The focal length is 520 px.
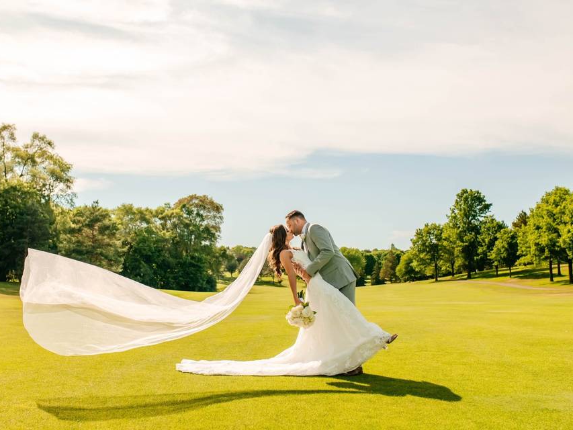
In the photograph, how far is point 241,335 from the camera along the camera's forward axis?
15099 mm

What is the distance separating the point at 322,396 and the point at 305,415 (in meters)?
1.00

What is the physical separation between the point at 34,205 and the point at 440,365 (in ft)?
168

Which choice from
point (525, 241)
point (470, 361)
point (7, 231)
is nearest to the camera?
point (470, 361)

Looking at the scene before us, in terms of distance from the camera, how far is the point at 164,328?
893 centimetres

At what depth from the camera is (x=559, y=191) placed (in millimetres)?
60317

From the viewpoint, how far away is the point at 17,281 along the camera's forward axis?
53.9 m

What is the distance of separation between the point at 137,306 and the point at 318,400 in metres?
3.82

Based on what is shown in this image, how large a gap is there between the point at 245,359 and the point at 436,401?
4720 millimetres

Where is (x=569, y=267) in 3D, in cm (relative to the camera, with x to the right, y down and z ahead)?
(3111, 579, 5663)

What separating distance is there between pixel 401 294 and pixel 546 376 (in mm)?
45117

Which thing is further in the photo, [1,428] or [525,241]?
[525,241]

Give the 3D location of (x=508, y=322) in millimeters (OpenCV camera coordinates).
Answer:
(7633, 3692, 17766)

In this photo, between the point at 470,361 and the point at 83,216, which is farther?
the point at 83,216

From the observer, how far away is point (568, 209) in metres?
54.4

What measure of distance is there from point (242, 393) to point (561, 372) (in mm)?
5676

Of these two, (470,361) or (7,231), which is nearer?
(470,361)

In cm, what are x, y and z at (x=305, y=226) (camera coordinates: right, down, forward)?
(36, 23, 984)

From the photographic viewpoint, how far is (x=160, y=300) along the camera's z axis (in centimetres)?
967

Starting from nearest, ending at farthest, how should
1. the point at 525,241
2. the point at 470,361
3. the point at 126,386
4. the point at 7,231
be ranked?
the point at 126,386 → the point at 470,361 → the point at 7,231 → the point at 525,241

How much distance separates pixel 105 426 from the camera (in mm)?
6156

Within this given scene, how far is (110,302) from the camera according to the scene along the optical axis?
29.2 ft

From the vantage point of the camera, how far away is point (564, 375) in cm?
882
